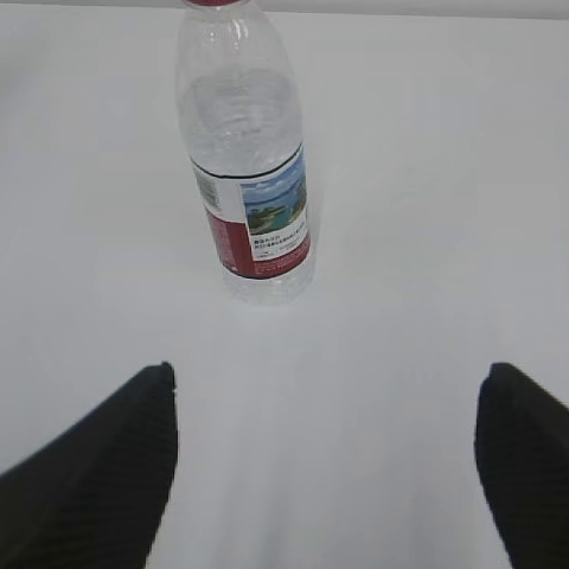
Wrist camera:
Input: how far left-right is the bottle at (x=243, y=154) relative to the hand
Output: Left: 0.036 metres.
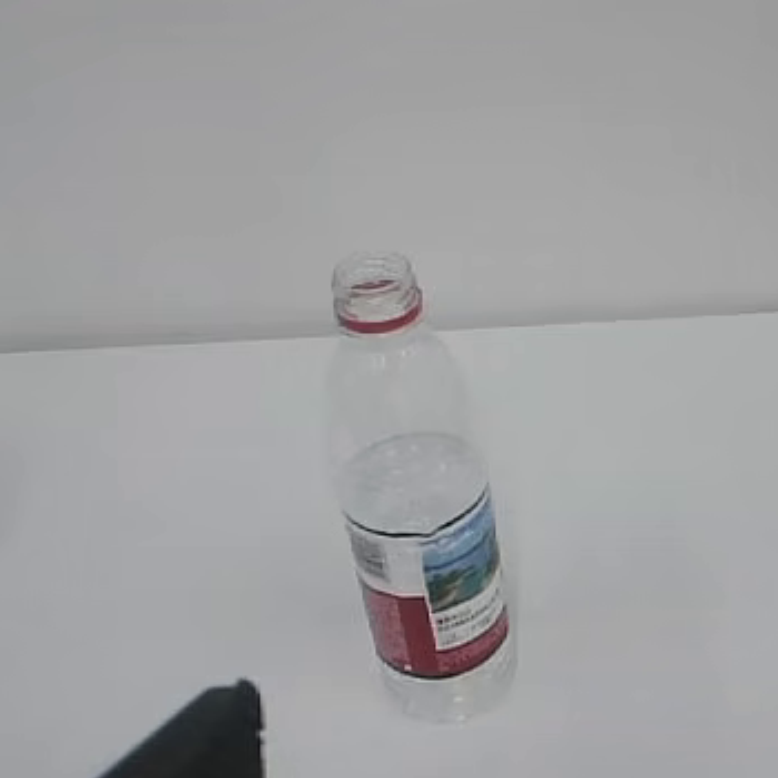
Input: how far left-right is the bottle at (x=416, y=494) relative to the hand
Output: Left: 0.041 metres.
